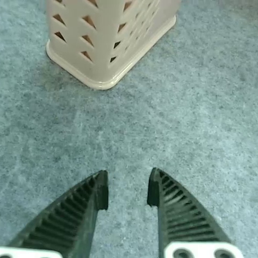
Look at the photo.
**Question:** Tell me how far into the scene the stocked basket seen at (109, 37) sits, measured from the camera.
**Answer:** 16.3 centimeters

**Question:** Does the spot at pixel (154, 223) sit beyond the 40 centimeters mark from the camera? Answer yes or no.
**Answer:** No

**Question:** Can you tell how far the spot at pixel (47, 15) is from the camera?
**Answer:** 17.7 centimeters

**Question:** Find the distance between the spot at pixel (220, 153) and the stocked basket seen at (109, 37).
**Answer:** 12.9 centimeters

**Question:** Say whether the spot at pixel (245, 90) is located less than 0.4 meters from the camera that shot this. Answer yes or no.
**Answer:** Yes

